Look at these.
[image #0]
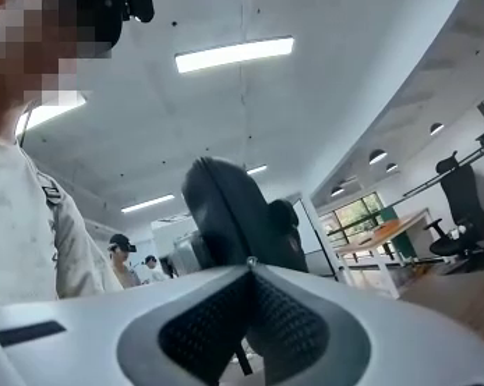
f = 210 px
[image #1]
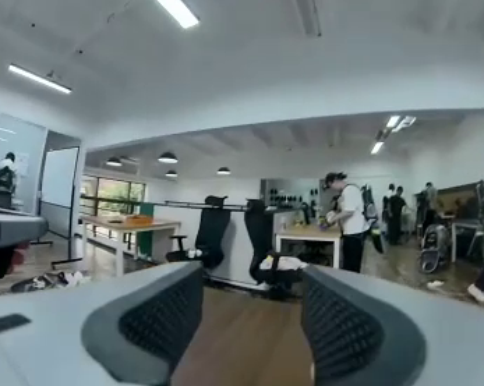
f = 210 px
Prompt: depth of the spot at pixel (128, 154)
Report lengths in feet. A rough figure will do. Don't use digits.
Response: Eighteen feet

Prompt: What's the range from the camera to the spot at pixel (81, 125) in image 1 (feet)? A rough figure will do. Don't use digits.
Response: Fourteen feet

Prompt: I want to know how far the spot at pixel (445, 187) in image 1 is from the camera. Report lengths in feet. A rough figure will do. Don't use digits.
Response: Twelve feet

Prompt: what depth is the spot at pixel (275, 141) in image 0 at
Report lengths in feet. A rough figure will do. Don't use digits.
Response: Seventeen feet

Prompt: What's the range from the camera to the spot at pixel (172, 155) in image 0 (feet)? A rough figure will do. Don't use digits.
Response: Fifteen feet

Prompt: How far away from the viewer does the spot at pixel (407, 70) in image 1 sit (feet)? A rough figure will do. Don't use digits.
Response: Six feet

